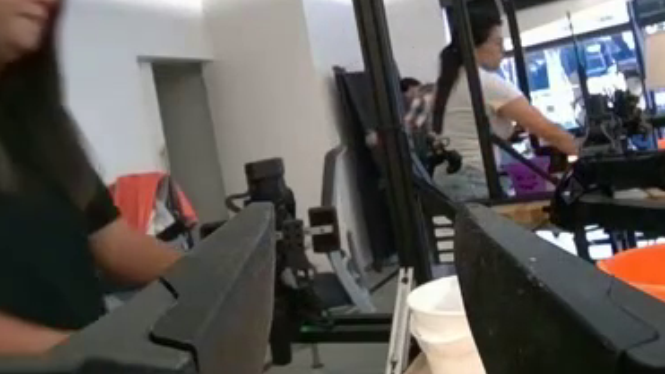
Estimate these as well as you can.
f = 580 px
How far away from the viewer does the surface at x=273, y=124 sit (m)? 4.1 m
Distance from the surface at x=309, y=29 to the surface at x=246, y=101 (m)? 0.7 m
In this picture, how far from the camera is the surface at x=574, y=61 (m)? 4.4 m
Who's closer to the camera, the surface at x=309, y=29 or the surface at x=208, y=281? the surface at x=208, y=281
